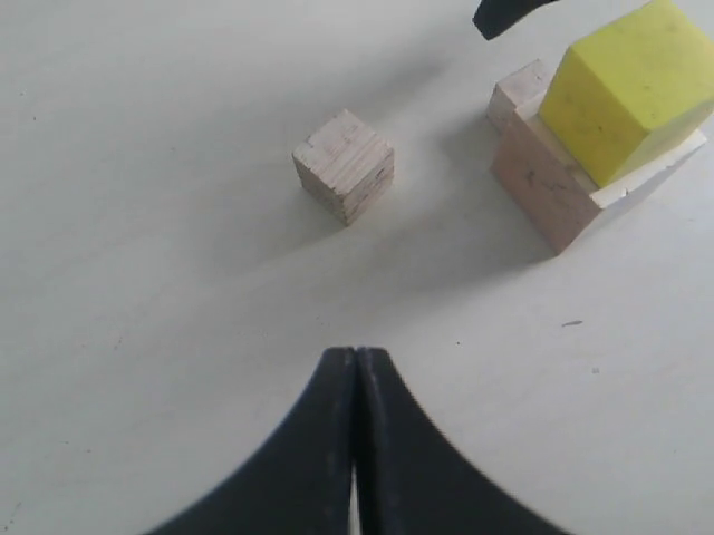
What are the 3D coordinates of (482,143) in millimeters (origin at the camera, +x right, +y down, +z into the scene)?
(97, -76, 417)

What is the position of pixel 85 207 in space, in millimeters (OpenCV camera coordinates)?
(-203, -26, 419)

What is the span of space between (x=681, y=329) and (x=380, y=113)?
0.849 feet

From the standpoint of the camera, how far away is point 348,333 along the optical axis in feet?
1.227

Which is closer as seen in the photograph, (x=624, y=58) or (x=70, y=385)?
(x=624, y=58)

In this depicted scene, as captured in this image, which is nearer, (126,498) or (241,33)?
(126,498)

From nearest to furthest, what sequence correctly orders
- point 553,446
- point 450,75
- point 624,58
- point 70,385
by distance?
point 624,58, point 553,446, point 70,385, point 450,75

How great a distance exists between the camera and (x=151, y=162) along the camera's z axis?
429 mm

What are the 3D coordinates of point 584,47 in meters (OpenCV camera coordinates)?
(0.114, -0.097, 0.275)

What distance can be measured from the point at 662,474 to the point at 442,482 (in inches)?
13.18

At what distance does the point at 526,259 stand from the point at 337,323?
13.9 centimetres

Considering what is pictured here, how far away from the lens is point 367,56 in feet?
1.478

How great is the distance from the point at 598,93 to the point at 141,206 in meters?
0.319

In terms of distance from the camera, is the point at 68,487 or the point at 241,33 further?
the point at 241,33

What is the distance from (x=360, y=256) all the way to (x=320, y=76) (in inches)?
6.25

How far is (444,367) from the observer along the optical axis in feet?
1.190

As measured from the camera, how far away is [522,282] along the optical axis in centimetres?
37.9

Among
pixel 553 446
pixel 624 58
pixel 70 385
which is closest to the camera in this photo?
pixel 624 58

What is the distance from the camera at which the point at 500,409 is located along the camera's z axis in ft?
1.154

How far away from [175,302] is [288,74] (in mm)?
203

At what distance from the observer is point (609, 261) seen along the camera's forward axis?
0.381 meters

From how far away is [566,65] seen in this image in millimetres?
285

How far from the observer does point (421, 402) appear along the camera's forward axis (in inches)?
14.02
